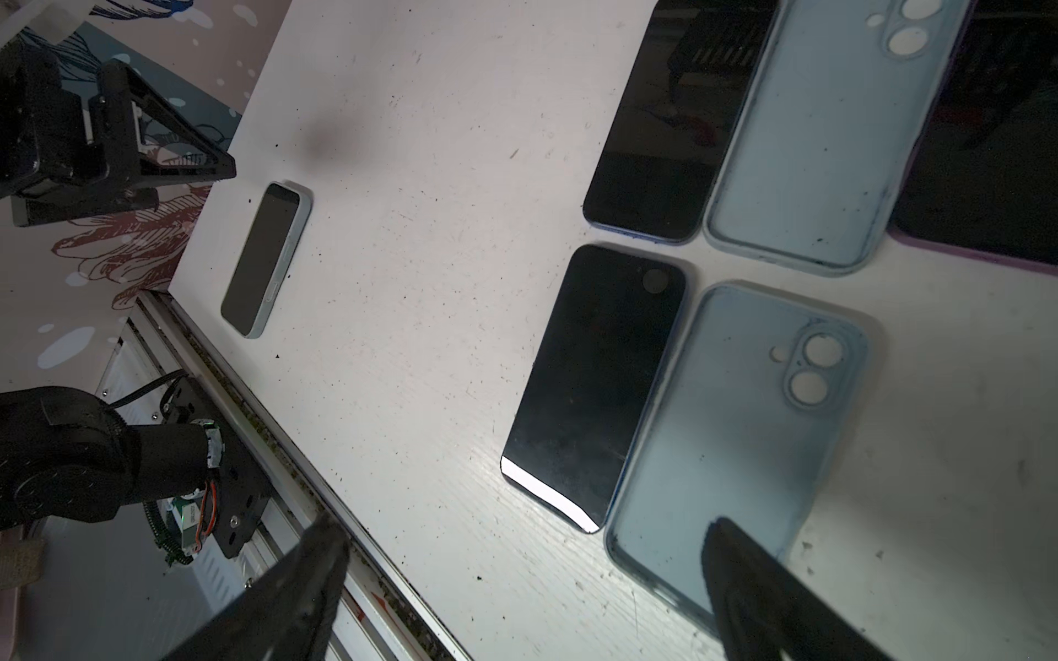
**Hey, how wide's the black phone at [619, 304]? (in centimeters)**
7.0 centimeters

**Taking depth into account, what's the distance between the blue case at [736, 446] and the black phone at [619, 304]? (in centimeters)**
9.0 centimeters

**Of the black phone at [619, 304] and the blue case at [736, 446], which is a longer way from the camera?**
the black phone

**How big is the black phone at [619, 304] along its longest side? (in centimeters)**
14.4 centimeters

